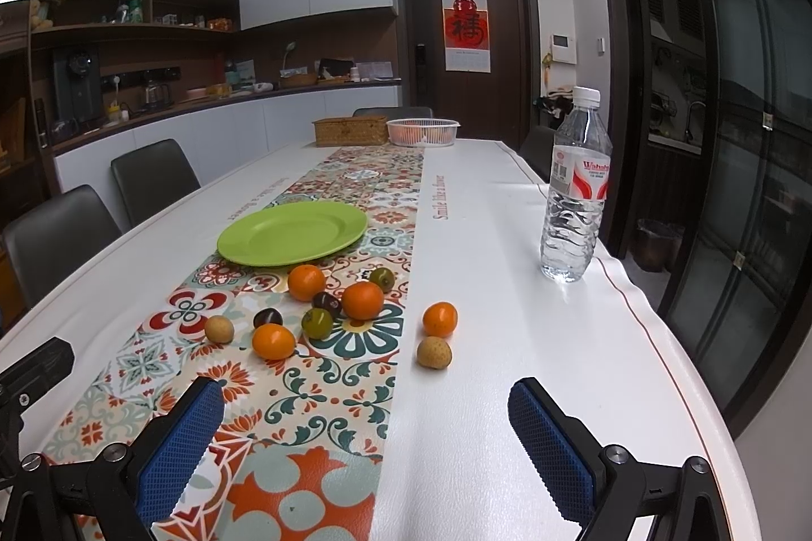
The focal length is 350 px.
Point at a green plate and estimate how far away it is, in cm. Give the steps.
Position in the image: (312, 229)
Edge pixels: (217, 246), (367, 220)
Span in pixels = √((367 - 217)² + (246 - 220)²) = 152 px
Real span ≈ 21.7 cm
Distance from the camera = focal length × real span / span in pixels = 350 × 21.7 / 152 = 50.0 cm
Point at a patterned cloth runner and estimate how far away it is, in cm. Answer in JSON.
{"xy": [265, 534], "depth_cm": 15.5}
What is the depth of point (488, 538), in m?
0.146
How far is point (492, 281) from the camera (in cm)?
37.5
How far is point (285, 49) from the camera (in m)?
2.050
